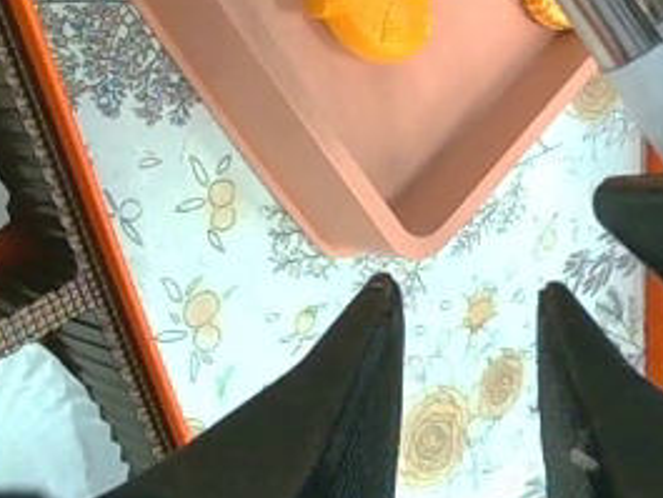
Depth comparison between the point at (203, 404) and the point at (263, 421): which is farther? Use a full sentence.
Between the point at (203, 404) and the point at (263, 421), the one lying at greater depth is the point at (203, 404).
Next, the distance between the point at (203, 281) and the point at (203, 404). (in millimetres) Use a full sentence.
The segment joining the point at (203, 281) and the point at (203, 404) has a length of 40 millimetres.
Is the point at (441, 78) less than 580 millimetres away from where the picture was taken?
yes
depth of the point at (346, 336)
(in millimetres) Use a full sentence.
The camera sees the point at (346, 336) at a depth of 120 millimetres.
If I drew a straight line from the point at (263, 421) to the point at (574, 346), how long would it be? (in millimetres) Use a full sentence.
As the crow flies, the point at (263, 421) to the point at (574, 346) is 36 millimetres.
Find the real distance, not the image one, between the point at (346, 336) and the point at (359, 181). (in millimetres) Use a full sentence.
Taking depth into account, the point at (346, 336) and the point at (359, 181) are 212 millimetres apart.
